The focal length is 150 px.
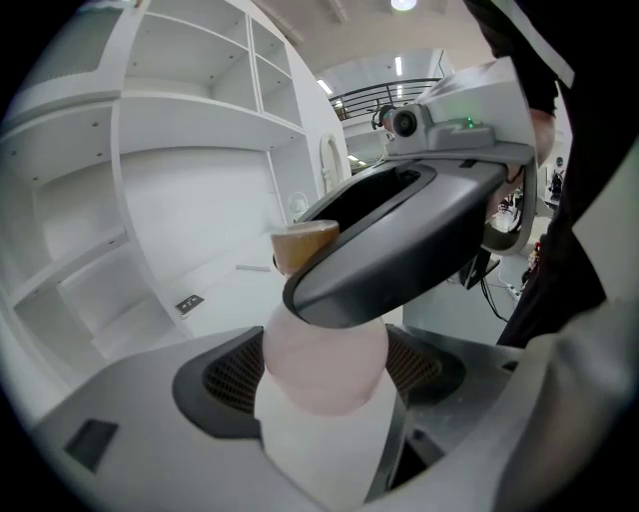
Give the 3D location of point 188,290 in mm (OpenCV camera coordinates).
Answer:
(-442, 119, 400)

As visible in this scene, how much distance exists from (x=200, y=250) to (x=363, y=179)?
593 millimetres

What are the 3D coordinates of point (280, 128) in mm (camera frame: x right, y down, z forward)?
(-166, -505, 492)

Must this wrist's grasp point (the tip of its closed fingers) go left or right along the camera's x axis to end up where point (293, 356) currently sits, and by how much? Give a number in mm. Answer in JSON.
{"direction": "left", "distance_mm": 19}

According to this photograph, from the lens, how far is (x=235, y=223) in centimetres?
60.0

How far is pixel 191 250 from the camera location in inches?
17.05

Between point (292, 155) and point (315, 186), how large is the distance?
0.209 m

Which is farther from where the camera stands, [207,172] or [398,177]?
[207,172]

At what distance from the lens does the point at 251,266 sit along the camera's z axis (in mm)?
537

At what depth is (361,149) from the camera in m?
4.382

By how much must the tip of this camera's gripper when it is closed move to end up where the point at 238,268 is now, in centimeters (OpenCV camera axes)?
(-34.8, 0.3, 46.1)

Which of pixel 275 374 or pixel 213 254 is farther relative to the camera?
pixel 213 254

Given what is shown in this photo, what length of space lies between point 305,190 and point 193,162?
1.691 ft

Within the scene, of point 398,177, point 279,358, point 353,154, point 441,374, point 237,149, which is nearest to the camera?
point 441,374

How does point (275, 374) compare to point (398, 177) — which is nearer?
point (275, 374)

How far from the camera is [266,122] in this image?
418mm

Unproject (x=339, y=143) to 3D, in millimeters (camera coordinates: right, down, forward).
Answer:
(270, -1626, 1918)

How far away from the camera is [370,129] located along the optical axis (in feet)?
10.573

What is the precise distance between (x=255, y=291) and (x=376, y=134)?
4820mm

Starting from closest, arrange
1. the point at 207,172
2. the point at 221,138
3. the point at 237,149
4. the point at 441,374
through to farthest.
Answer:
the point at 441,374
the point at 221,138
the point at 207,172
the point at 237,149

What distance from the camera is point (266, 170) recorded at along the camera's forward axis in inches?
29.31

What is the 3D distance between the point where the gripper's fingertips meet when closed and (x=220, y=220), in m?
0.624

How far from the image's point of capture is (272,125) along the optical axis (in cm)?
45.1

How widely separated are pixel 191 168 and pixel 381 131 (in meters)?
4.531

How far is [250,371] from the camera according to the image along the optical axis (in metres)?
0.049

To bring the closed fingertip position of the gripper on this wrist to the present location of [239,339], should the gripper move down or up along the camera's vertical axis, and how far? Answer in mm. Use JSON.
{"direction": "up", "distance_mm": 21}

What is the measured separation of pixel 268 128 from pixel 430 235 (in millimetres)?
684
